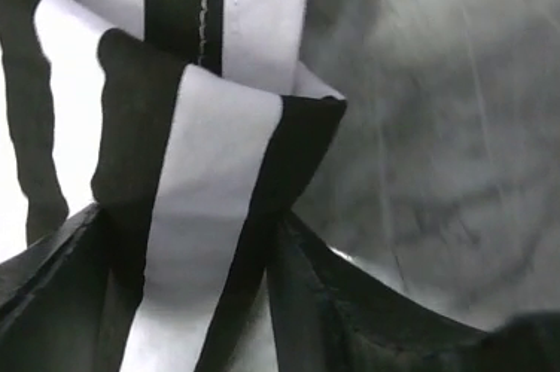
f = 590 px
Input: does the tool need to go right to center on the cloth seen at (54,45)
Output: no
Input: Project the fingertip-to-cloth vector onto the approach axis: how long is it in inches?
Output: approx. 1.5 inches
